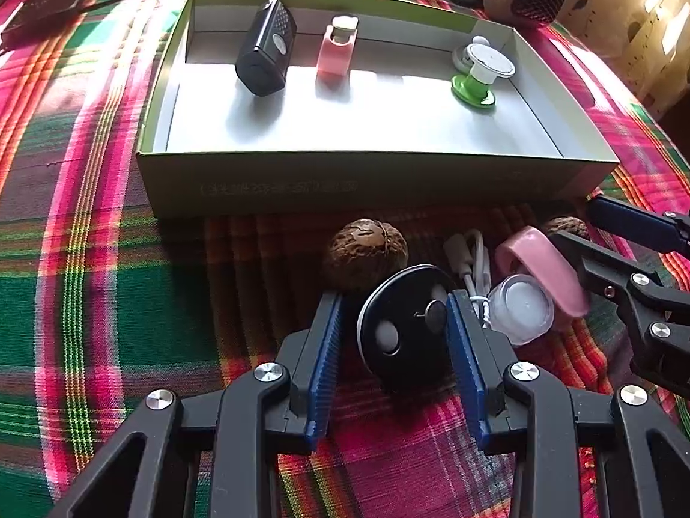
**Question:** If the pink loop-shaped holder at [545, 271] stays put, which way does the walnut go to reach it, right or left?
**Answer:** right

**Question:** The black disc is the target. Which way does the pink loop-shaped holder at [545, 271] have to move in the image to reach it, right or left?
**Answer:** left

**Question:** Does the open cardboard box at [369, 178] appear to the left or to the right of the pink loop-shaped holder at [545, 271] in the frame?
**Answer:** left

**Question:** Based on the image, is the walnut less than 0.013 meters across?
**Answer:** No

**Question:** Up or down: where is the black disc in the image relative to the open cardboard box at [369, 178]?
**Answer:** down

